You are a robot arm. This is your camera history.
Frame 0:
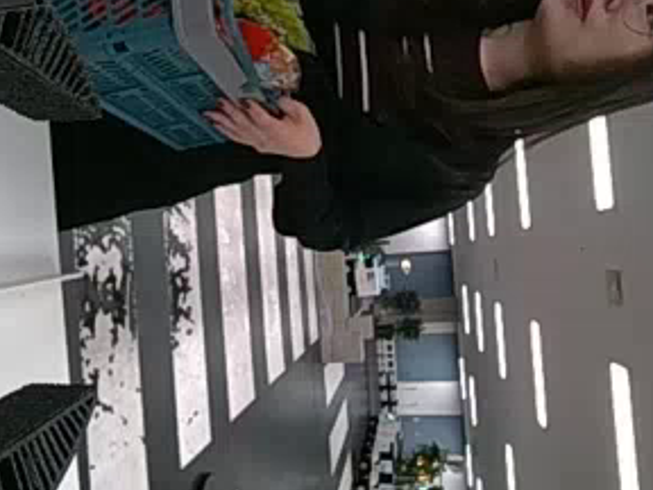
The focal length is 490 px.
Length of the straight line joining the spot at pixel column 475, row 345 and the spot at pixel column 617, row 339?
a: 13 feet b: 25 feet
b: 25 feet

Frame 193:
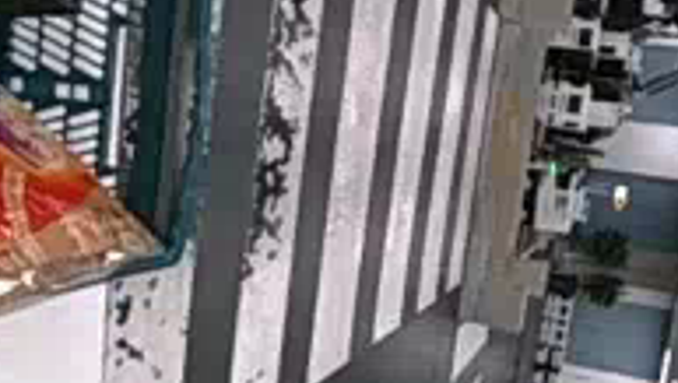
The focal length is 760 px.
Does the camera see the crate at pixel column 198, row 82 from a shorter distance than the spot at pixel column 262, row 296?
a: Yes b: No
a: Yes

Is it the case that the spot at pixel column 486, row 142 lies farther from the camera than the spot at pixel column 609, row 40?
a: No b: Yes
a: No

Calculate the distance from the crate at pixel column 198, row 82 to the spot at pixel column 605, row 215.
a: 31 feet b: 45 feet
b: 45 feet

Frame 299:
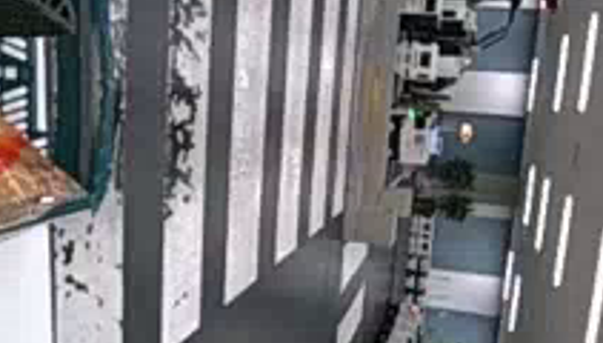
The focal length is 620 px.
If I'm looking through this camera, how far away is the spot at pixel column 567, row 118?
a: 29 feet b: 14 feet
a: 29 feet

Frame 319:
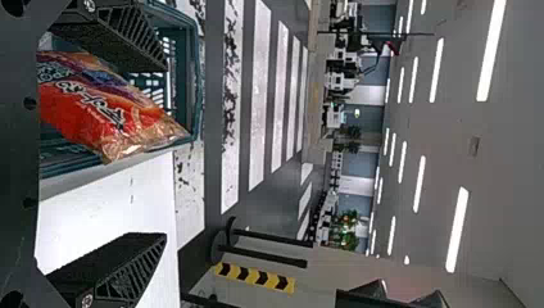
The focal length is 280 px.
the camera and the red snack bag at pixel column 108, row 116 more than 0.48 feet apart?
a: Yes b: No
a: Yes

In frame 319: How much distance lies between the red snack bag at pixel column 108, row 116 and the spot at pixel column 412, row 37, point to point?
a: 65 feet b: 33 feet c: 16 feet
b: 33 feet

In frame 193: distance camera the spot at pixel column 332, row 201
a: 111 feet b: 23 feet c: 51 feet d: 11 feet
d: 11 feet

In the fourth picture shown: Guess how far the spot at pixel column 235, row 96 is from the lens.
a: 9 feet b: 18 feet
a: 9 feet

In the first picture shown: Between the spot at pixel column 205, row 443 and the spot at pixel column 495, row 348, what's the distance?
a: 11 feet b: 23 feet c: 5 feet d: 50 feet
b: 23 feet

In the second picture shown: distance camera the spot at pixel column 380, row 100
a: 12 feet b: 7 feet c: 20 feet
a: 12 feet

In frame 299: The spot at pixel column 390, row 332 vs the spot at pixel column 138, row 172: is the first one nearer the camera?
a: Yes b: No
b: No

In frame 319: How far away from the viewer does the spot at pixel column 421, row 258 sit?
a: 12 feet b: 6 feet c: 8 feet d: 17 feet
d: 17 feet

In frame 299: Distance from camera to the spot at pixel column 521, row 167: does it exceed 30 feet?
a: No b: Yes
b: Yes

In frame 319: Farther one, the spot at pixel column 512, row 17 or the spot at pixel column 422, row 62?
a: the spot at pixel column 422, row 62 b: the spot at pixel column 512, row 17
a: the spot at pixel column 422, row 62

